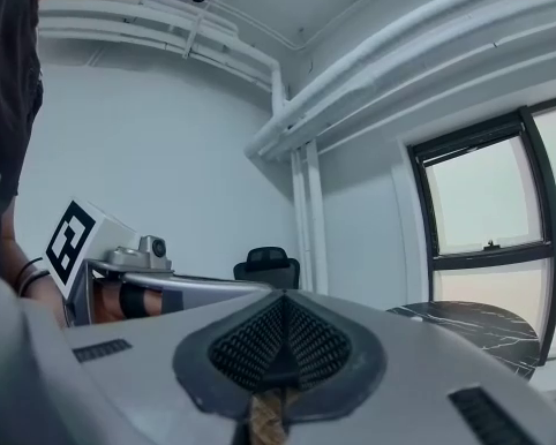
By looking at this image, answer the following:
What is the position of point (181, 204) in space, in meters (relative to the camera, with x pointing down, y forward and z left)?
(-0.112, 1.127, 0.662)

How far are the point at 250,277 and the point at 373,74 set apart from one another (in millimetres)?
1505

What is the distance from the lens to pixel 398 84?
0.650m

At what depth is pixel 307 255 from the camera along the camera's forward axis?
1.298 meters

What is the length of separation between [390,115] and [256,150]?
1.069m

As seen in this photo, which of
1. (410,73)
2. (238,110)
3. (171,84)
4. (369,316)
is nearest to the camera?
(369,316)

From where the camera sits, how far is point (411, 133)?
849 millimetres

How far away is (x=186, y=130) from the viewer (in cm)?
117.0

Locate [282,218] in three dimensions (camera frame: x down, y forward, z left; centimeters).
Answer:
(-3.6, 162.0, -3.7)

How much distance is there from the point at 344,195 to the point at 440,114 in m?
0.842

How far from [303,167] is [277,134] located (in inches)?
13.13

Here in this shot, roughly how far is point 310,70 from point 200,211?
154.3 cm

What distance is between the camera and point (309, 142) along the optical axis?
128.1 cm

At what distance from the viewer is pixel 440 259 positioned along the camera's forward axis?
917 mm

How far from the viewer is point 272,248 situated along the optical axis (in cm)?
132.2

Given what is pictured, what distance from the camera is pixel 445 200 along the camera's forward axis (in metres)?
0.915

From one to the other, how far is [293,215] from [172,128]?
50.74 inches

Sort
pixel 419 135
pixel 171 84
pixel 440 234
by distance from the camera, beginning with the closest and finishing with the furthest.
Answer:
pixel 419 135 → pixel 440 234 → pixel 171 84

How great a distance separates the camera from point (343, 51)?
37.25 inches

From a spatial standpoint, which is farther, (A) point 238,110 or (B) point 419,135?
(A) point 238,110

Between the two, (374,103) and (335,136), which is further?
(335,136)

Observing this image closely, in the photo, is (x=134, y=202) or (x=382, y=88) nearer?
(x=382, y=88)

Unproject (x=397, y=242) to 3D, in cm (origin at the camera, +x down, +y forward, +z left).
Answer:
(13.8, 94.7, -72.8)
